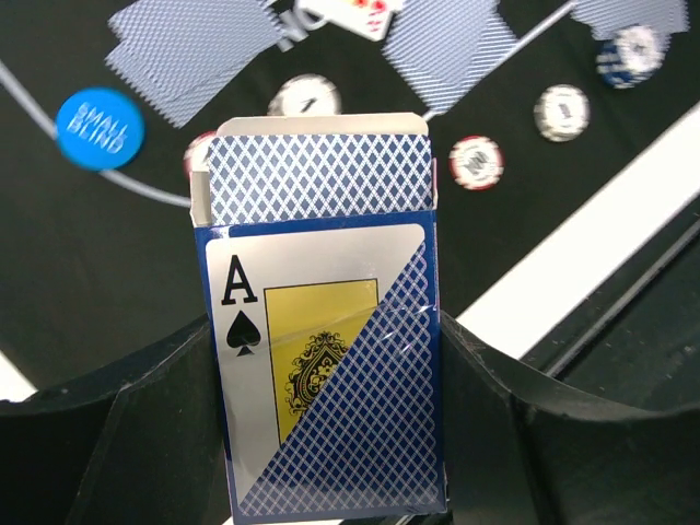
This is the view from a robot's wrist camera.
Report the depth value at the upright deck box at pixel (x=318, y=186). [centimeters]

11.7 centimeters

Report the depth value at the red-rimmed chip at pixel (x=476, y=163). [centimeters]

31.6 centimeters

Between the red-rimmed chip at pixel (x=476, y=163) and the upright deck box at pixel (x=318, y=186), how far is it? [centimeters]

23.1 centimeters

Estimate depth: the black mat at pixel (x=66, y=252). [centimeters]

26.8 centimeters

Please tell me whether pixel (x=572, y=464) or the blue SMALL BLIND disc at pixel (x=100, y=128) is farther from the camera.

The blue SMALL BLIND disc at pixel (x=100, y=128)

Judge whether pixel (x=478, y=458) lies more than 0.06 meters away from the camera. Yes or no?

Yes

